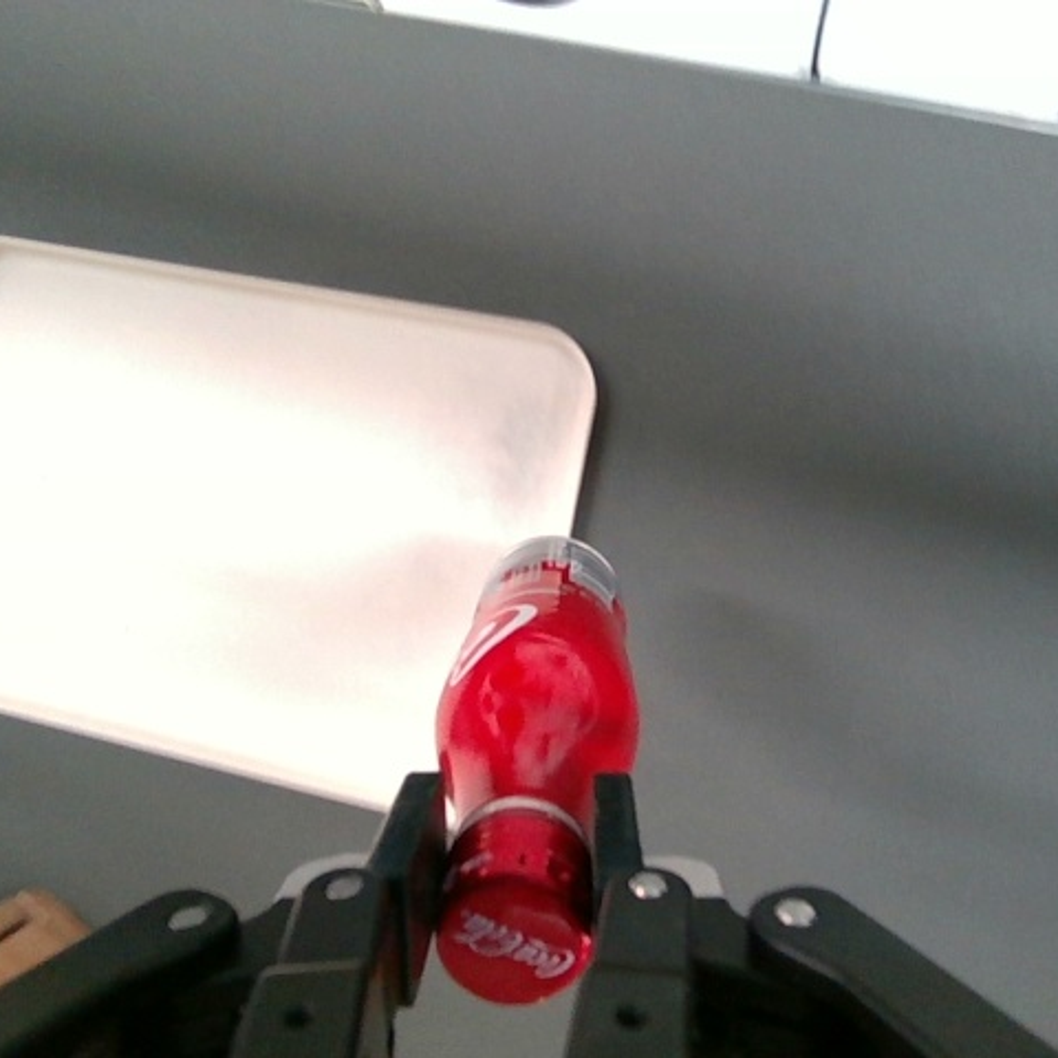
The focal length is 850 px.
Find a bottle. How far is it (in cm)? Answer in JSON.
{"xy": [536, 715], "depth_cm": 18.4}
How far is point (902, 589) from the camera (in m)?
0.43
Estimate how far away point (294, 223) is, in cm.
45.8
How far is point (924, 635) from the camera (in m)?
0.43
